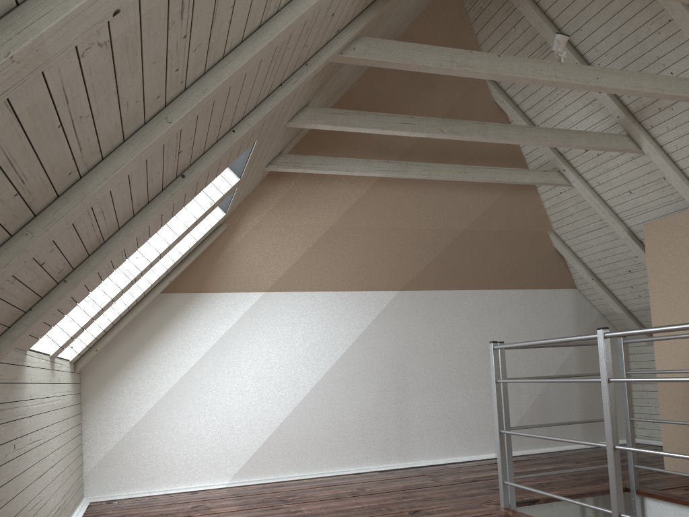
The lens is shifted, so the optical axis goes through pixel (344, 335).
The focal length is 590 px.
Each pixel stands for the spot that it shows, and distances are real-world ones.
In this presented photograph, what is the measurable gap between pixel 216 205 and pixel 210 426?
61.5 inches

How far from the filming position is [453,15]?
3458 mm

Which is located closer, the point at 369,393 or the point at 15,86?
the point at 15,86

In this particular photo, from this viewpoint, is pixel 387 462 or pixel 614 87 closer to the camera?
pixel 614 87

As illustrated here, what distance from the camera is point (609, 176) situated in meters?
3.72

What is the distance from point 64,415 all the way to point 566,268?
3755mm

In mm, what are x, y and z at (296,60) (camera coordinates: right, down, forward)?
(-158, -902, 1940)

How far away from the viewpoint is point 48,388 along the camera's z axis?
2571 mm

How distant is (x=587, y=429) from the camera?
481 cm

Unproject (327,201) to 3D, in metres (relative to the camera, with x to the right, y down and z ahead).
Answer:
(-0.11, -0.87, 3.86)

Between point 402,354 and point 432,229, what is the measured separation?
931mm

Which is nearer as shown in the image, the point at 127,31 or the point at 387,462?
the point at 127,31

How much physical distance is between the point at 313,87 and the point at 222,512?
2.17 meters

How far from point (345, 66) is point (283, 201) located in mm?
1127

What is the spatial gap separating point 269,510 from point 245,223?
178 cm

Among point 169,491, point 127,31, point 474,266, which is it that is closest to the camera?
point 127,31

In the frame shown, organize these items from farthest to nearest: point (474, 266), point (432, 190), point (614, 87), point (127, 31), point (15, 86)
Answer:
point (474, 266), point (432, 190), point (614, 87), point (127, 31), point (15, 86)

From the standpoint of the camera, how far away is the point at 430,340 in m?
4.44

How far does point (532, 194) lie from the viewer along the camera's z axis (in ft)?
14.0

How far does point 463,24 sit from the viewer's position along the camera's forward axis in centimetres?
350

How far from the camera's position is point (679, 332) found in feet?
11.6

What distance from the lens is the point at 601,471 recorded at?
147 inches

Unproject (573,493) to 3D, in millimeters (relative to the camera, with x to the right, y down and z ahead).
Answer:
(1219, 842, 3148)
